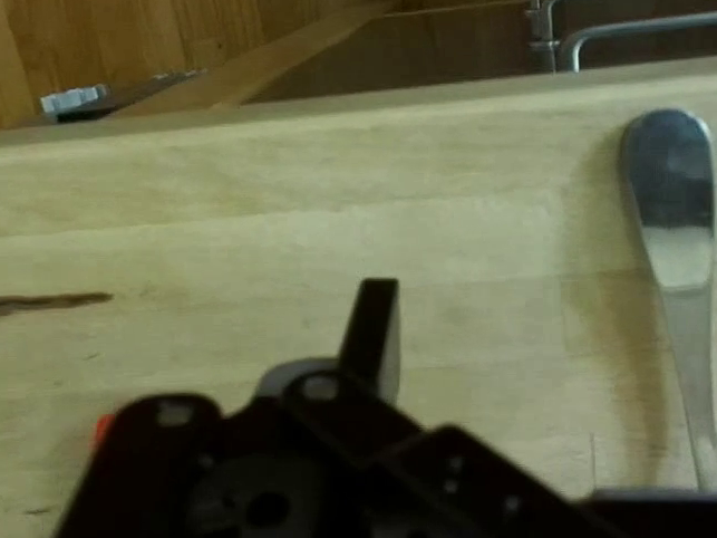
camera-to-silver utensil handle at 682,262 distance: 7.3 inches
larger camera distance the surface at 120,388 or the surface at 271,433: the surface at 120,388
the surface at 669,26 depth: 10.7 inches
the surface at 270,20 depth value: 42.9 inches
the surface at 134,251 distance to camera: 8.4 inches
